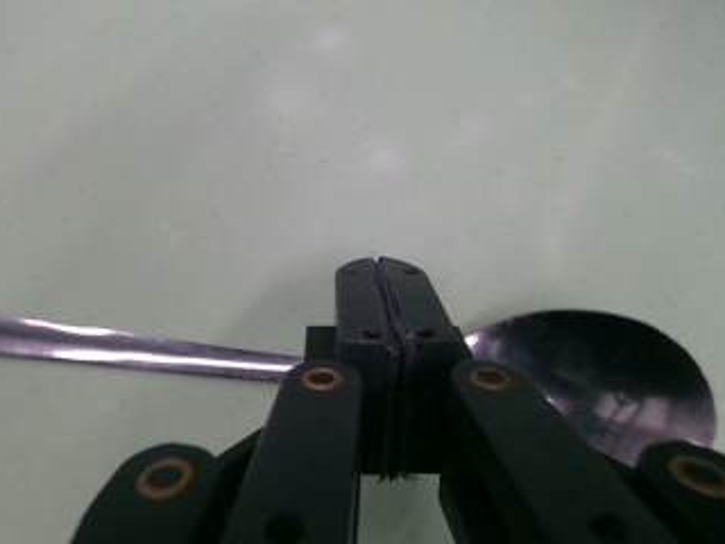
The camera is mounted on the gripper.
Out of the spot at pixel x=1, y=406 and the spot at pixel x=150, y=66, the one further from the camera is the spot at pixel x=150, y=66.
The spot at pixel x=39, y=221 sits 117 mm from the camera.
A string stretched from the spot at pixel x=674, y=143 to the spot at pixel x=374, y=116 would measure 85 mm.
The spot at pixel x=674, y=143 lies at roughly 145 mm from the camera.
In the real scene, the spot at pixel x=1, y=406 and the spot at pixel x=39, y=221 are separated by 45 mm, point to point.
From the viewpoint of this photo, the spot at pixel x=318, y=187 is 128 mm away.
